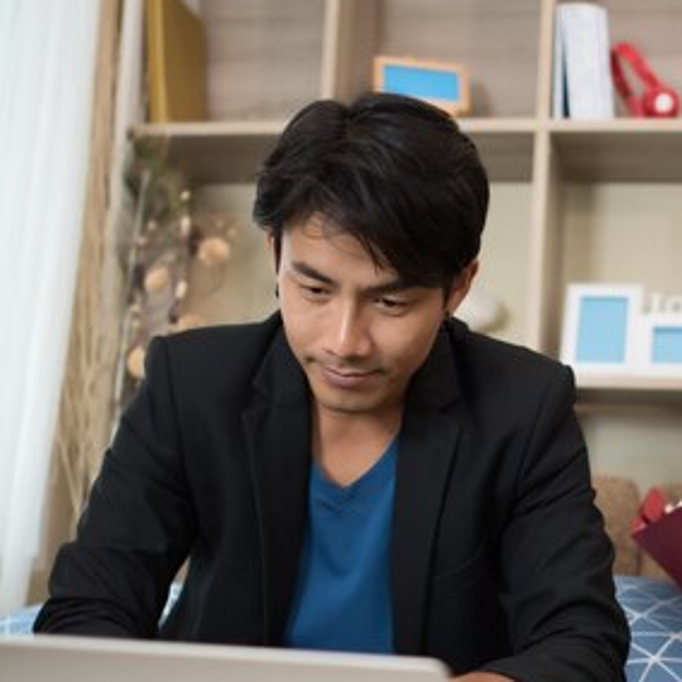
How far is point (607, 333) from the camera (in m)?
2.383
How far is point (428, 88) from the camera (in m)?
2.469
